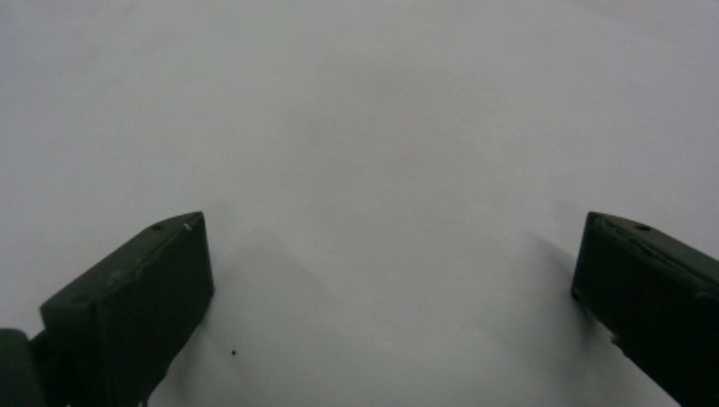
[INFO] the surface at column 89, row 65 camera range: 13 centimeters
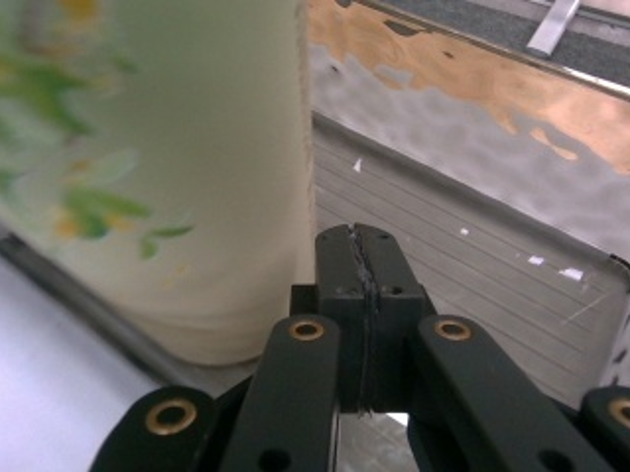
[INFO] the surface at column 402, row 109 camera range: 20 centimeters
